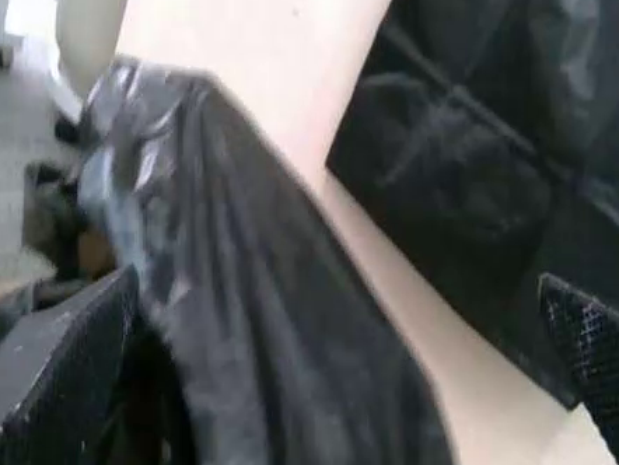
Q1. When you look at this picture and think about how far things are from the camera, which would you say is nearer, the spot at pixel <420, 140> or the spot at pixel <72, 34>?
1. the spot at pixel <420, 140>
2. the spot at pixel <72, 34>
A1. 1

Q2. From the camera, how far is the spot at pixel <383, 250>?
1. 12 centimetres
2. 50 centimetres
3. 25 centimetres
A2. 2

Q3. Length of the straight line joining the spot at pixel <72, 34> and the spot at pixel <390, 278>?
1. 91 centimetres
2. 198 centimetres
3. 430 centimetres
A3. 1

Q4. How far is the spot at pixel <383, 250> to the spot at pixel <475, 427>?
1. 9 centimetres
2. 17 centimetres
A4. 2

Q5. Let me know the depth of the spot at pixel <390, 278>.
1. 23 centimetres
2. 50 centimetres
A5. 2

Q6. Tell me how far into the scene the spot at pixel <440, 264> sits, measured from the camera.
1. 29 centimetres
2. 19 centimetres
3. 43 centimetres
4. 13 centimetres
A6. 3

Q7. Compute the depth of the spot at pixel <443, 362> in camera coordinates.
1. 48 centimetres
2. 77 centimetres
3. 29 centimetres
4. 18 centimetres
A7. 1

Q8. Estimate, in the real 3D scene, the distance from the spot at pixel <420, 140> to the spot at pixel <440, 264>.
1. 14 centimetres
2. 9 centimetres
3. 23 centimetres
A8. 2

